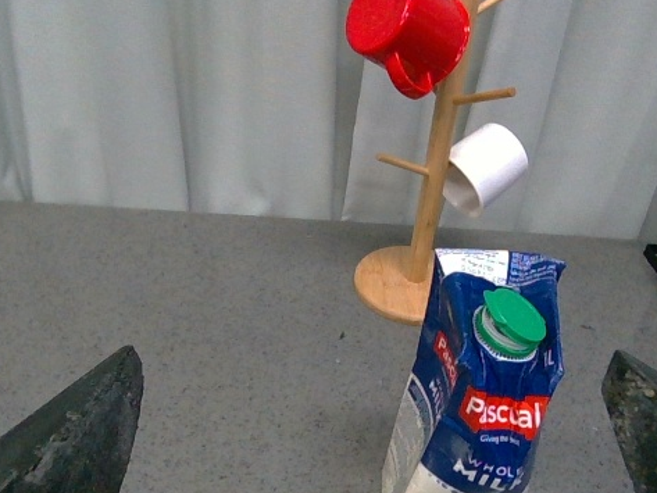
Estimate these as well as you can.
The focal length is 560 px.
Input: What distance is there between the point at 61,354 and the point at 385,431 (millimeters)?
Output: about 286 mm
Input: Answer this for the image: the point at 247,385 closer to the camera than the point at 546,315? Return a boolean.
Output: false
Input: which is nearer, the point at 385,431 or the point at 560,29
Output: the point at 385,431
